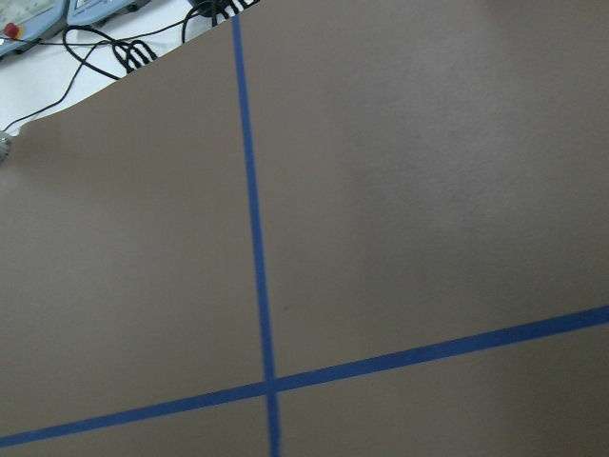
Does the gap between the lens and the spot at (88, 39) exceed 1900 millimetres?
no

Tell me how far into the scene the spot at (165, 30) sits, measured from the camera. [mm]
712 millimetres

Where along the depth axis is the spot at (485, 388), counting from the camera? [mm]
282 millimetres

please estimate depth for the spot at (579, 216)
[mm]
290 millimetres

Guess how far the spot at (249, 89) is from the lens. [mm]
454 millimetres

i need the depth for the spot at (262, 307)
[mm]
369 millimetres

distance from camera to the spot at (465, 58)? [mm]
360 millimetres

